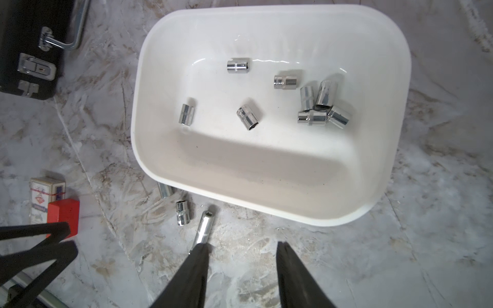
Which side of the box located at (64,209) would you tap to send it away from the middle of the picture, left or right?
Answer: right
Which way does the box located at (64,209) travel if it's shoved inward, toward the photo's middle, left or right?
Answer: right
